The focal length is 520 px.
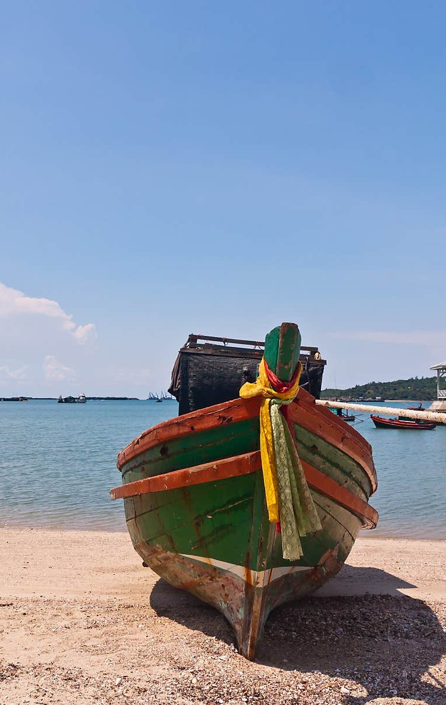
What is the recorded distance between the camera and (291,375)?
418 centimetres

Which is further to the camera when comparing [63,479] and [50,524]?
[63,479]

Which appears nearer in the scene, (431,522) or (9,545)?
(9,545)

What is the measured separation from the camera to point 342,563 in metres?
5.88

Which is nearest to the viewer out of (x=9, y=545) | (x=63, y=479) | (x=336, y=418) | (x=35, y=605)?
(x=336, y=418)

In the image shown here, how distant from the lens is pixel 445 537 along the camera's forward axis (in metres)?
11.5

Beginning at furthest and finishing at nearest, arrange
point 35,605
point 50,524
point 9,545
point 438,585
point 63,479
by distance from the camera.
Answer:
point 63,479, point 50,524, point 9,545, point 438,585, point 35,605

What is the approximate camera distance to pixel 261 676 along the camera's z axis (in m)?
4.11

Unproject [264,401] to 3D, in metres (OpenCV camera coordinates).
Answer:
(0.33, 0.40, 4.18)

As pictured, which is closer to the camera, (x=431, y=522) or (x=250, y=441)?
(x=250, y=441)

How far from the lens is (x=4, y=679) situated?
13.1 ft

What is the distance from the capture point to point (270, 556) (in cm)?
438

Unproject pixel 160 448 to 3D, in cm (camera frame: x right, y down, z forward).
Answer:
(-59, 92, 496)

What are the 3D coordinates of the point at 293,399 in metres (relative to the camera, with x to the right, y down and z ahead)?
(0.56, 0.38, 4.21)

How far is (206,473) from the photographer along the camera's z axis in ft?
14.4

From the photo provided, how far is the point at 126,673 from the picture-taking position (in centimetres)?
416

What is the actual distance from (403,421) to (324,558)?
158ft

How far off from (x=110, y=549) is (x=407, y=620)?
559cm

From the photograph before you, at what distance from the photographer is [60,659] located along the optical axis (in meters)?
4.43

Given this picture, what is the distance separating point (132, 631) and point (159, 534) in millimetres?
973

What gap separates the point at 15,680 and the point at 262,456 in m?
2.58

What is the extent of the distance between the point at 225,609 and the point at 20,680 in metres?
1.78

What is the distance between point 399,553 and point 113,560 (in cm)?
499
